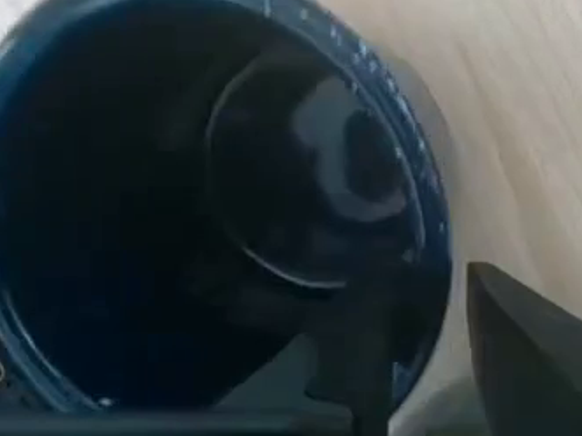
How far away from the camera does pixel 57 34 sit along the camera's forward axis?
0.112m

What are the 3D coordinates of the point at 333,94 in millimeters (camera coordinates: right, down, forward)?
(13, -37, 168)

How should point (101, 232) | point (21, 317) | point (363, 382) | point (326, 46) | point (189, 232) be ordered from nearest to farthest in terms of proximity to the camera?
point (363, 382) → point (326, 46) → point (21, 317) → point (101, 232) → point (189, 232)

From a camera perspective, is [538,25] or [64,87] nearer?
[64,87]

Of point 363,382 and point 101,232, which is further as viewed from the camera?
point 101,232

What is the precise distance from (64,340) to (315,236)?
0.252 ft

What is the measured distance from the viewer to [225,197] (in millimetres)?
183

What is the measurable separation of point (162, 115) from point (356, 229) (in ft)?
0.214

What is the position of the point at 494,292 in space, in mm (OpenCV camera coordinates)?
(32, 12, 88)

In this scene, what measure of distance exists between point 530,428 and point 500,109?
4.34 inches

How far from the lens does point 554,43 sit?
150 millimetres

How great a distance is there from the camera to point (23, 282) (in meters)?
0.129

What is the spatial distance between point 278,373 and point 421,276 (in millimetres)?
38

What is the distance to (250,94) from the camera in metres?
0.172

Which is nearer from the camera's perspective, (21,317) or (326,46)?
(326,46)

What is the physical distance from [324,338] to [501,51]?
0.118 m

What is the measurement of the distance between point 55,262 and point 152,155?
3.9cm

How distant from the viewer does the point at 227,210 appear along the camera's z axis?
184 millimetres

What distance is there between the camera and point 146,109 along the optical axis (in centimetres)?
15.1

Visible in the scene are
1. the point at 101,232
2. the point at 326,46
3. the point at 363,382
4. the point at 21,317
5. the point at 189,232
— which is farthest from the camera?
the point at 189,232

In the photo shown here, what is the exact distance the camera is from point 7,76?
11.5cm

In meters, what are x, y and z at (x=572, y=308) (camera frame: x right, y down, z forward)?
(0.089, 0.029, 0.171)

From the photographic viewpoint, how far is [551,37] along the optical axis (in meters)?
0.150
